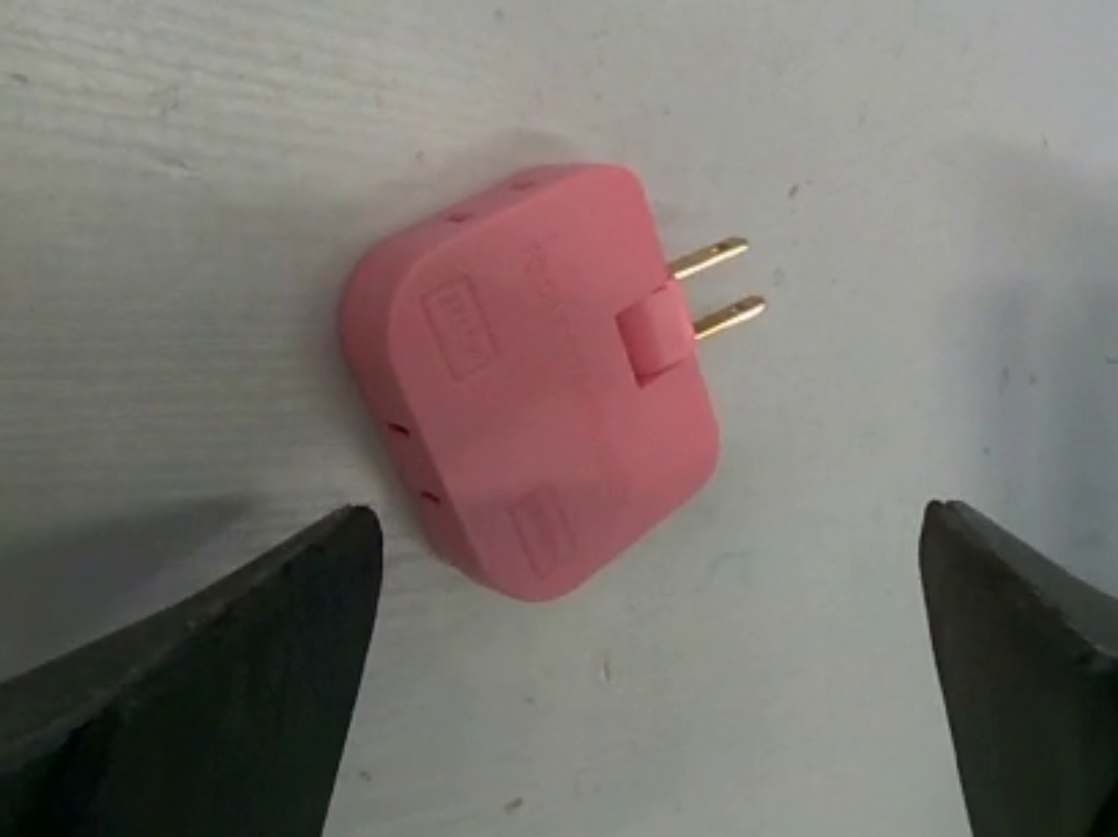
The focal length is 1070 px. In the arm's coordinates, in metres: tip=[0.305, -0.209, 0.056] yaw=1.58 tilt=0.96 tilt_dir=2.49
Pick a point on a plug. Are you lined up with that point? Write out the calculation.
Plug: pixel (520, 335)
Spot straight below the gripper: (525, 472)
Gap right in the picture: about -0.001 m
Gap up in the picture: about 0.022 m
Picture right, in the arm's axes = (cos(yaw), sin(yaw)) = (cos(1.58), sin(1.58)) = (-0.009, 1.000)
Picture up, in the arm's axes = (-sin(yaw), cos(yaw)) = (-1.000, -0.009)
Move = gap right * picture right + gap up * picture up = -0.001 * (-0.009, 1.000) + 0.022 * (-1.000, -0.009) = (-0.022, -0.001) m
New position = tip + move = (0.305, -0.209) + (-0.022, -0.001) = (0.283, -0.210) m
Distance to move = sqrt((-0.022)^2 + (-0.001)^2) = 0.022 m
Lined up (within 0.02 m)? 0.022 >= 0.02, so no
